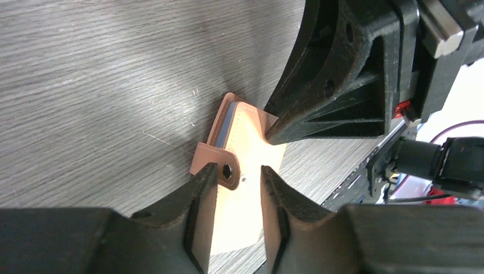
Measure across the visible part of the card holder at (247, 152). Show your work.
True span ≈ 10.3 cm
Edge pixels: (211, 250), (253, 106)
Apparent span = √((253 − 211)² + (250 − 106)²) = 150 px
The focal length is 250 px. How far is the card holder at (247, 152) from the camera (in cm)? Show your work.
Depth = focal length × true span ÷ apparent span = 250 × 10.3 ÷ 150 = 17.2 cm
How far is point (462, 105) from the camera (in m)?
0.593
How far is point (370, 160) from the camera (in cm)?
39.2
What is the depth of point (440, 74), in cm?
9.9
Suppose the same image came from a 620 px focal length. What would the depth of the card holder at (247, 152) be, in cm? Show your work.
Depth = focal length × true span ÷ apparent span = 620 × 10.3 ÷ 150 = 42.6 cm
